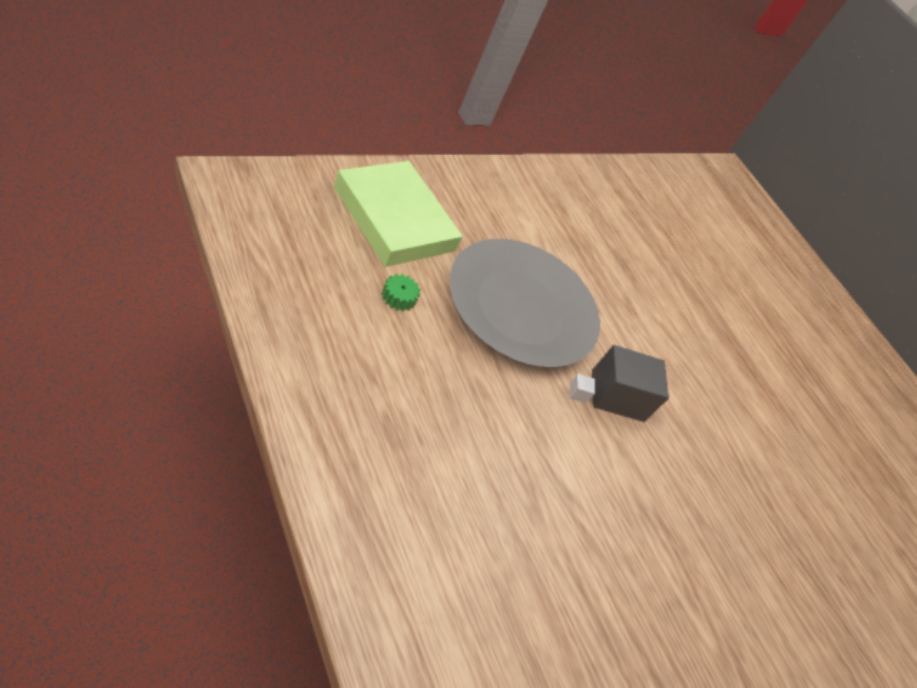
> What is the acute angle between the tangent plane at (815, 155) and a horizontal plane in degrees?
around 90 degrees
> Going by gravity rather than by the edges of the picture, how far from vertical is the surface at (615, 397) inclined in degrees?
around 0 degrees
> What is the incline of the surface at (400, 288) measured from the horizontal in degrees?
around 0 degrees
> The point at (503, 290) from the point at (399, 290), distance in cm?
around 15 cm
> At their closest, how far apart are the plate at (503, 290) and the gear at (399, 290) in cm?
around 4 cm
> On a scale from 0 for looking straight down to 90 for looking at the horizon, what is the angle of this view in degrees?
around 42 degrees
